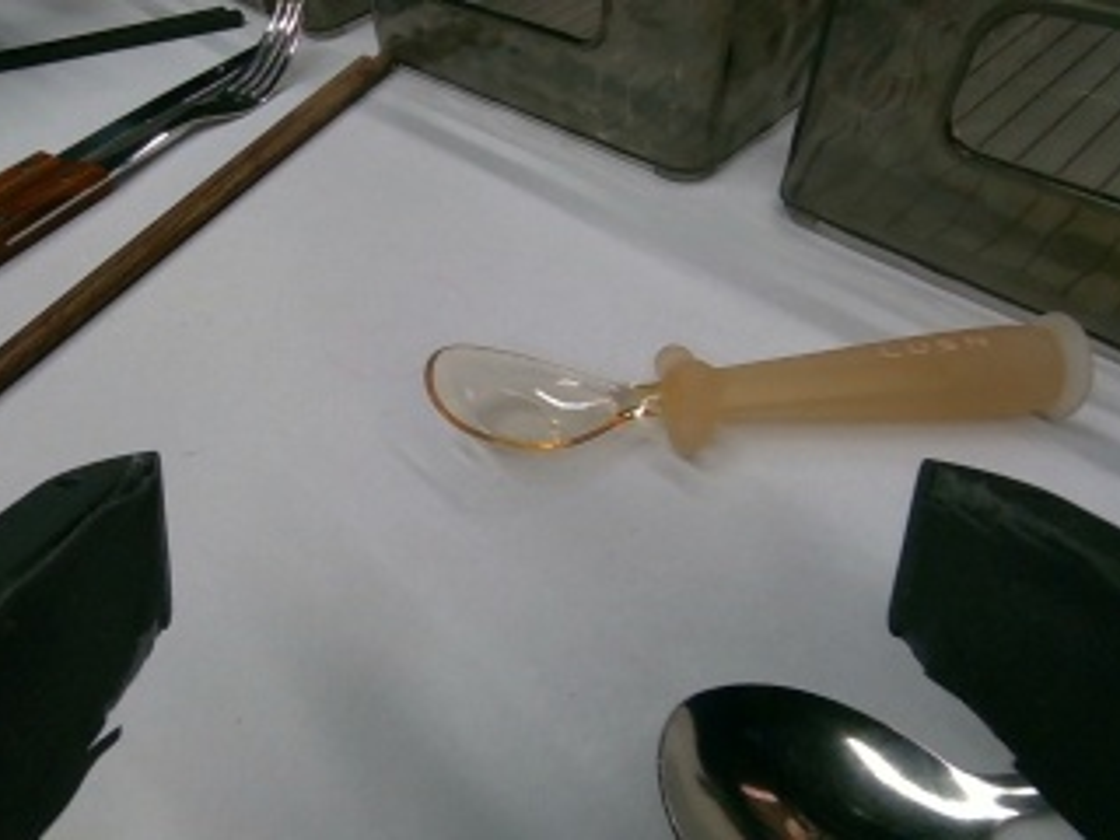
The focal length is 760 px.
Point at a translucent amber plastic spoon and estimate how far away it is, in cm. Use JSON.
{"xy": [995, 372], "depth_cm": 14.7}
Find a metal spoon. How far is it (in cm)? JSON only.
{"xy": [782, 768], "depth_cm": 10.3}
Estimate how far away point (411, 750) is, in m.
0.127
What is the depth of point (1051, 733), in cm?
6.9
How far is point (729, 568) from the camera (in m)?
0.140
